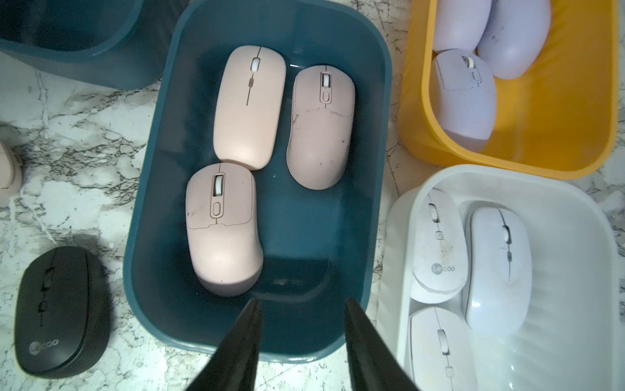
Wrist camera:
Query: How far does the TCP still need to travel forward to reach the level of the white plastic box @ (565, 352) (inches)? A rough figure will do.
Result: 2 in
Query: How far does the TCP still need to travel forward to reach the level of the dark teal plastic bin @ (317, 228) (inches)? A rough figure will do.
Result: 5 in
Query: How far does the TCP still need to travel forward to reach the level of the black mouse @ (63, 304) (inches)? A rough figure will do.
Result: 2 in
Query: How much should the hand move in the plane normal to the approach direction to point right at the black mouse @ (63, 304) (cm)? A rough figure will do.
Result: left by 19 cm, down by 6 cm
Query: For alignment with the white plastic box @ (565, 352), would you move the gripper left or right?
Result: right
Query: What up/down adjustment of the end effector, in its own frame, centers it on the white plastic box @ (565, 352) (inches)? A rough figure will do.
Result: down by 4 in
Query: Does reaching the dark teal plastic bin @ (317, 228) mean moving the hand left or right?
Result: right
